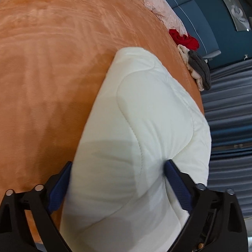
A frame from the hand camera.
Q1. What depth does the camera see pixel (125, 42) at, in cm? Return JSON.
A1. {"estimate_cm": 24.2}

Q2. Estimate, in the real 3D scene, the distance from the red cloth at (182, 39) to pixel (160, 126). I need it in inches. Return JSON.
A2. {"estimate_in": 53.0}

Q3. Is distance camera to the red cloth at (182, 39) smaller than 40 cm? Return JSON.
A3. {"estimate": false}

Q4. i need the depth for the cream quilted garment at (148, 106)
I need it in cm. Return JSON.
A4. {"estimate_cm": 12.0}

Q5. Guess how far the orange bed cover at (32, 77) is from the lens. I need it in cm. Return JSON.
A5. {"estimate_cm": 9.3}

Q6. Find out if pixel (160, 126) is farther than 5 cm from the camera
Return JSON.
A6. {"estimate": true}

